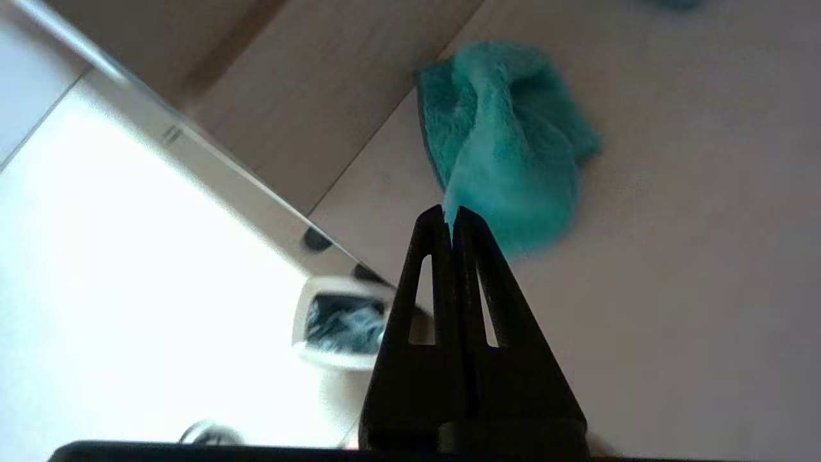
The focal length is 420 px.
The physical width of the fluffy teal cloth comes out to 4.8 inches.
